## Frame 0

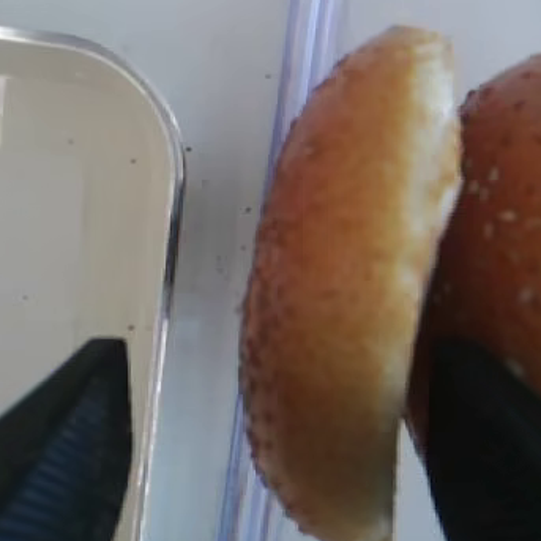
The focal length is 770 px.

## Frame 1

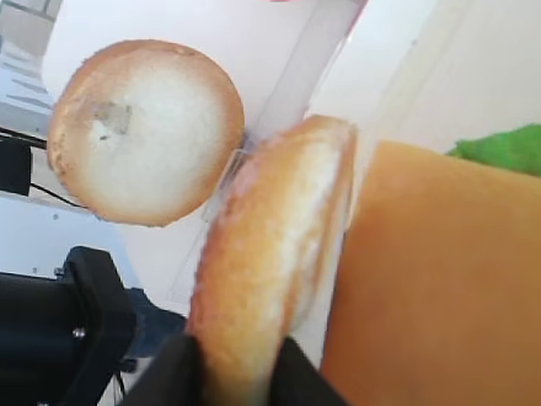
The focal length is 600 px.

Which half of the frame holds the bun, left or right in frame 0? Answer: right
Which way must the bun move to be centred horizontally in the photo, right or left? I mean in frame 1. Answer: right
